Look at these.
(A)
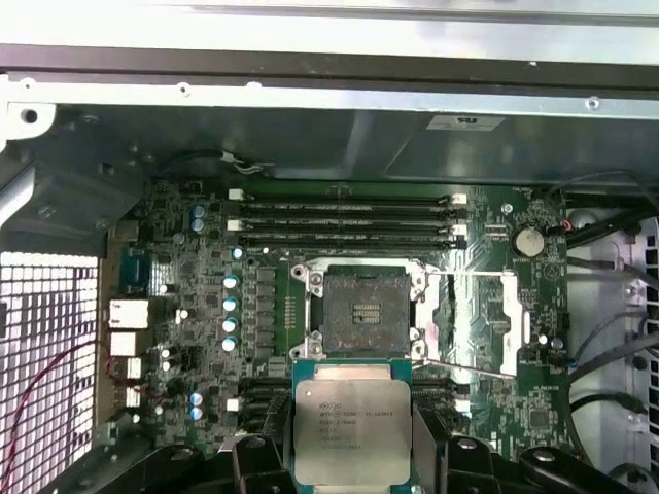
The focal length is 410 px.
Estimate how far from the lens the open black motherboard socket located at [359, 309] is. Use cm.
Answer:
27.9
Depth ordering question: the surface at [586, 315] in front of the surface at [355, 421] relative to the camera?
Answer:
nope
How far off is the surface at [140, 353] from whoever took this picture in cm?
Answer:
26.2
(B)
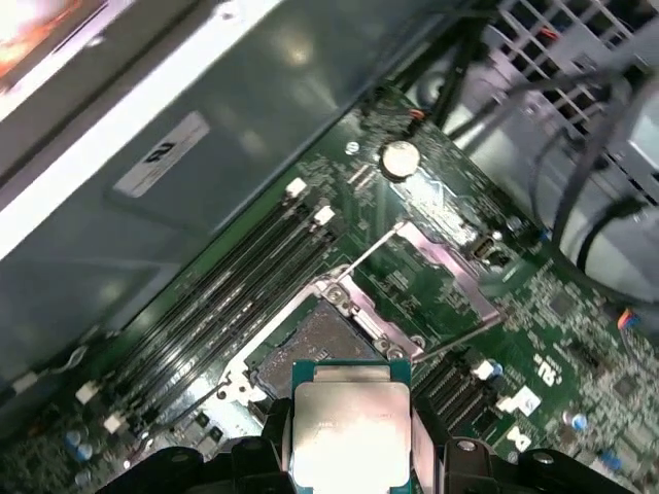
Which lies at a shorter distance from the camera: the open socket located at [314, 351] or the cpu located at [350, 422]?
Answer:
cpu
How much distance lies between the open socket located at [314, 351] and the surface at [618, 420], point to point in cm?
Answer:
17.6
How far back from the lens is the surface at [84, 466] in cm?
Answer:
21.6
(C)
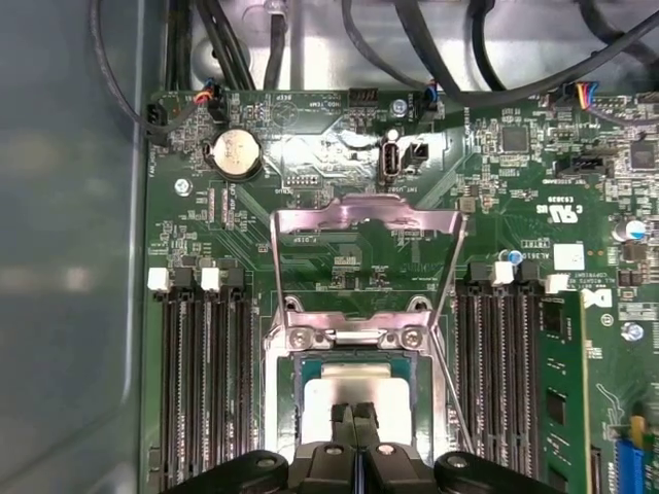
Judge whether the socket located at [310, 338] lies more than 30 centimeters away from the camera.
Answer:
nope
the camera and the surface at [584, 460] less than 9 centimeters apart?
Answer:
nope
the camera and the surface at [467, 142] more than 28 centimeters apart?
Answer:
nope
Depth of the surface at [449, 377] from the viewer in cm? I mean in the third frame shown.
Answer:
17.3
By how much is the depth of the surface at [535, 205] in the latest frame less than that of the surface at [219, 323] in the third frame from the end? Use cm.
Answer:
9.6
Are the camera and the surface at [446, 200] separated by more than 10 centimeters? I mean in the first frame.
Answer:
yep
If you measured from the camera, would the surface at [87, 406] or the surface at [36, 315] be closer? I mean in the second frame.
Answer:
surface at [36, 315]
